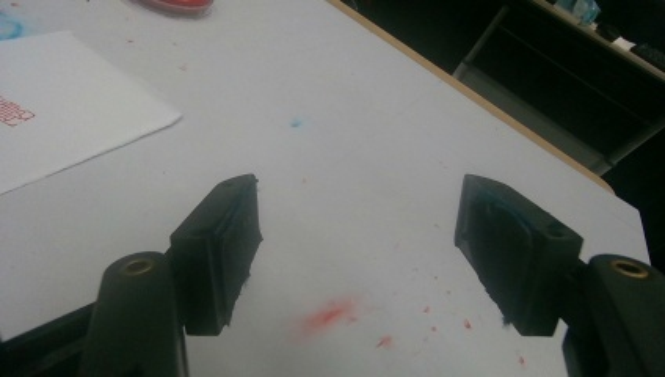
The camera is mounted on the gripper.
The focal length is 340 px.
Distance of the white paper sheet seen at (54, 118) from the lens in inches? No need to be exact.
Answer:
~7 inches.
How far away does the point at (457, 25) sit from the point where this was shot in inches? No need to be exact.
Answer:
~61 inches.
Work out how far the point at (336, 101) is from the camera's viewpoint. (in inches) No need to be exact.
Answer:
~12 inches.
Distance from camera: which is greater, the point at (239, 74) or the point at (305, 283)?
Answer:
The point at (239, 74).
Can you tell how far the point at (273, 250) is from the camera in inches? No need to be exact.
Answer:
~7 inches.
